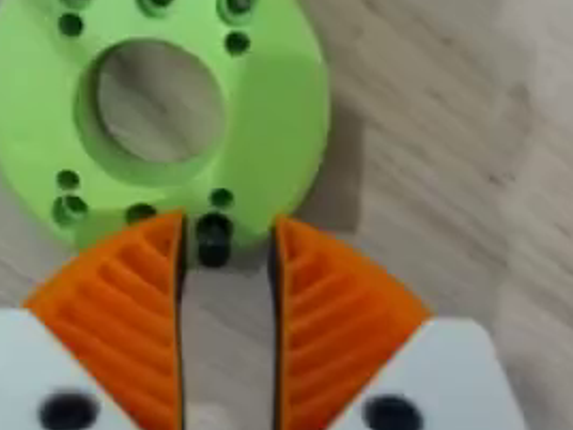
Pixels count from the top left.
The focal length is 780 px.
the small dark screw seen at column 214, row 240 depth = 202 mm
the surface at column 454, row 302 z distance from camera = 239 mm
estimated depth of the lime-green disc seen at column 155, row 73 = 207 mm
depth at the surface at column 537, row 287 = 238 mm
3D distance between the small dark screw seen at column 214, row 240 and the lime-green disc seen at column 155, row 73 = 48 mm
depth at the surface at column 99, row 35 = 185 mm
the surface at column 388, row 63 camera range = 211 mm
